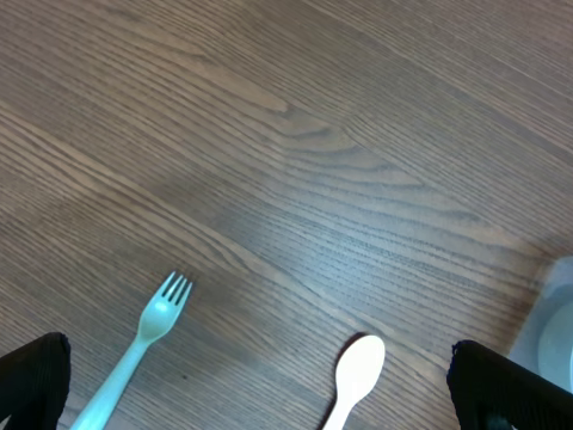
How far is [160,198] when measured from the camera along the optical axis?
307 millimetres

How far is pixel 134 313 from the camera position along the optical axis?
296mm

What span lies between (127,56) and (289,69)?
137 millimetres

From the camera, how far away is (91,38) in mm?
313

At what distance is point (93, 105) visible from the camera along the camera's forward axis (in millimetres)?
308

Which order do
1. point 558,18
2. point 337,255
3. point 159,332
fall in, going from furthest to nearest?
point 558,18
point 337,255
point 159,332

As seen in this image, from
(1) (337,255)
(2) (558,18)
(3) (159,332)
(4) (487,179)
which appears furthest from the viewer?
(2) (558,18)

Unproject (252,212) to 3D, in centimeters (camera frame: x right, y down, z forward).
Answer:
(-2.8, -0.2, 31.5)

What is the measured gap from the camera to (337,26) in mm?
340

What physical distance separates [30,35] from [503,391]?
1.278 ft

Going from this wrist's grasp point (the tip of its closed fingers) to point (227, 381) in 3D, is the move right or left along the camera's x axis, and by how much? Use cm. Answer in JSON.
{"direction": "left", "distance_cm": 4.0}

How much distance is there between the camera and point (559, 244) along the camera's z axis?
1.127 ft

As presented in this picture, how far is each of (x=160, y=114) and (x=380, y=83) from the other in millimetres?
188

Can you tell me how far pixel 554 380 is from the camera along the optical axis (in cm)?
30.0

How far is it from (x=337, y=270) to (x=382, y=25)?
0.713ft

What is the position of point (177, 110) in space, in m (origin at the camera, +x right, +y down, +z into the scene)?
(-0.091, -0.086, 0.316)

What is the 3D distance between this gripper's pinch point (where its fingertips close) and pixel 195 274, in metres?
0.220

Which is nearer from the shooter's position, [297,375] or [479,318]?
[297,375]

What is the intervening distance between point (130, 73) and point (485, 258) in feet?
1.097

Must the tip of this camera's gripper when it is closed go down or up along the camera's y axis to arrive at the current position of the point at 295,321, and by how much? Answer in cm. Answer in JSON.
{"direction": "down", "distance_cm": 5.1}

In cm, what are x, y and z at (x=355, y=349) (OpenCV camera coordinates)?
(5.4, 10.6, 31.0)

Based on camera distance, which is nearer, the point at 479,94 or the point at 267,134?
the point at 267,134

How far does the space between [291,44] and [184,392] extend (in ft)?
0.978

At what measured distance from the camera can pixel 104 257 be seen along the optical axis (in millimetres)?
297

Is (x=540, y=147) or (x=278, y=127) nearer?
(x=278, y=127)

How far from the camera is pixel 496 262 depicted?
335 mm

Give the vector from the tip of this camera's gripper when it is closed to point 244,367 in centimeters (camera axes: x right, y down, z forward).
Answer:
(-2.7, 8.5, 20.7)
